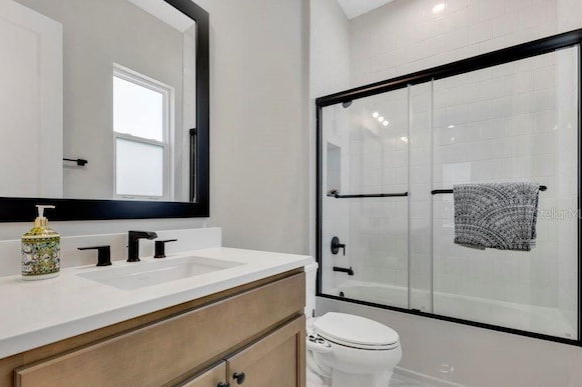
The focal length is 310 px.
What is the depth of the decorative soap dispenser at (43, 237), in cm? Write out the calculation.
Endpoints: (40, 204), (40, 278)
Physical size ≈ 18.2 cm
Size in pixels = 278 - 204 = 74 px
Distance = focal length * physical size / size in pixels = 310 * 18.2 / 74 = 76.2 cm
